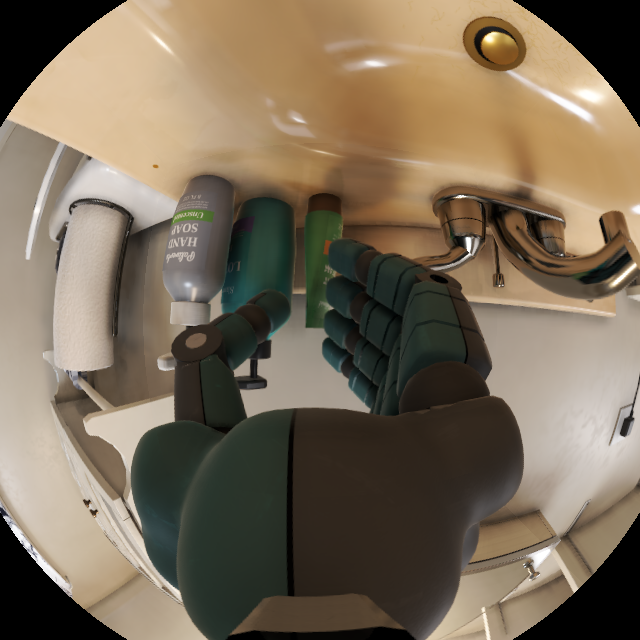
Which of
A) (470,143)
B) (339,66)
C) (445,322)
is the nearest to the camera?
(445,322)

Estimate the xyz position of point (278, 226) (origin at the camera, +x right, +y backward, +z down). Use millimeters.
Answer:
(-39, -195, -87)

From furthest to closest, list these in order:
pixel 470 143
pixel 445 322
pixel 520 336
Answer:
pixel 520 336 → pixel 470 143 → pixel 445 322

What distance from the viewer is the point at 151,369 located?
14.32 inches

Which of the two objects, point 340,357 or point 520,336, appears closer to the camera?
point 340,357

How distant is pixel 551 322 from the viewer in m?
0.19

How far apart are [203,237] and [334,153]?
4.53 inches

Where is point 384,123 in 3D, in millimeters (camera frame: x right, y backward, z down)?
(49, -119, -148)

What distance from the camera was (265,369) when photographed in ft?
0.96

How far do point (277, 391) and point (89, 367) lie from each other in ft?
1.06

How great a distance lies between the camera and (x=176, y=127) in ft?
0.28

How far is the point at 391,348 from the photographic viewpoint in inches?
4.75

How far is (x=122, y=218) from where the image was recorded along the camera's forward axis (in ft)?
0.87

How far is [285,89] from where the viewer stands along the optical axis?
0.09 metres

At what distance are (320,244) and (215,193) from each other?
0.10m

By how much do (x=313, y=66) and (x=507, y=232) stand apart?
0.20m

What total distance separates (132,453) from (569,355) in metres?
0.66

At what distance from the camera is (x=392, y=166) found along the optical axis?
137 mm

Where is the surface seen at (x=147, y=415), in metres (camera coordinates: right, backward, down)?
(-0.261, -0.248, 0.144)

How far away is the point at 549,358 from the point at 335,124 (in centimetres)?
37.0

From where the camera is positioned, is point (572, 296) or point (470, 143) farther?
point (470, 143)

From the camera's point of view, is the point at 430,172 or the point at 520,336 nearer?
the point at 430,172

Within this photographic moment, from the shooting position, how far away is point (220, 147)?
0.380 feet
